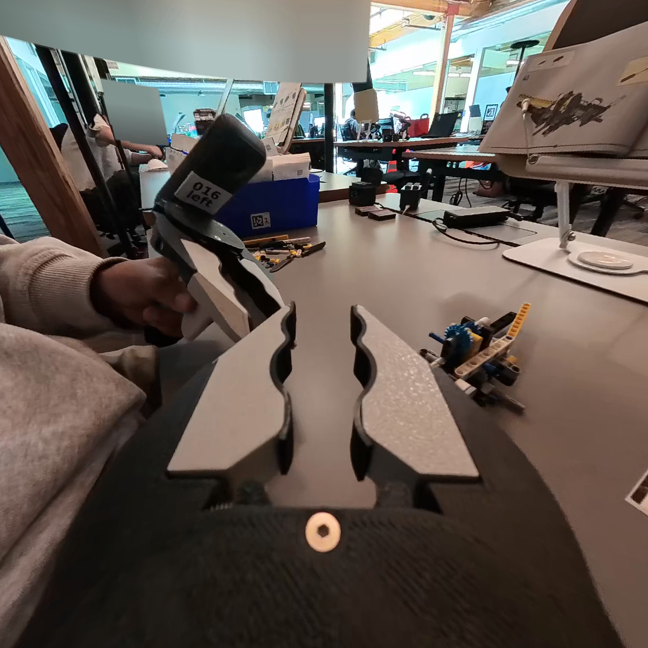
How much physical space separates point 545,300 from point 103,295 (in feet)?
1.60

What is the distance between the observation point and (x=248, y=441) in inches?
2.70

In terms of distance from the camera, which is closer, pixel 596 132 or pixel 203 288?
pixel 203 288

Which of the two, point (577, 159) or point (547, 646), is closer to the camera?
point (547, 646)

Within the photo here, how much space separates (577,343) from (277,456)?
340 millimetres

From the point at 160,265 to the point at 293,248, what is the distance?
1.056 ft

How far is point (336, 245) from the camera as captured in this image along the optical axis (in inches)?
22.12

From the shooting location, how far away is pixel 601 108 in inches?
13.02

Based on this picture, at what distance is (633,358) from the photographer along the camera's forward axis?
26.4cm

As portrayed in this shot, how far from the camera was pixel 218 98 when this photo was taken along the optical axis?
5.01m

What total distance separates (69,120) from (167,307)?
770 mm

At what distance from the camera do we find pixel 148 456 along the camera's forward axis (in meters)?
0.07

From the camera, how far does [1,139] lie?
131.9 centimetres

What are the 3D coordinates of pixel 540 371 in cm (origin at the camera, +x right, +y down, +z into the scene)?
(19.3, 4.2, 25.6)

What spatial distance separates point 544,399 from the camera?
0.751 ft

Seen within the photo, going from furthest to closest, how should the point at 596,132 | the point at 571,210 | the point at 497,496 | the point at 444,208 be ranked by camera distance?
the point at 571,210 → the point at 444,208 → the point at 596,132 → the point at 497,496

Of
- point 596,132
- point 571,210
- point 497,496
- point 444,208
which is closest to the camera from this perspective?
point 497,496

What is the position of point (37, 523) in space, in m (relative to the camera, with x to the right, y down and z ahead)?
(-0.135, 0.094, 0.134)

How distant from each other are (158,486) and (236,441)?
0.057 ft

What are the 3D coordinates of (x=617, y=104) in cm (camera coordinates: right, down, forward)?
(31.7, -23.7, 31.9)

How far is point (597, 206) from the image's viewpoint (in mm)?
3226

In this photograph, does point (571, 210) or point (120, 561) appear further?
point (571, 210)

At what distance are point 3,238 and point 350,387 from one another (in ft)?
1.27
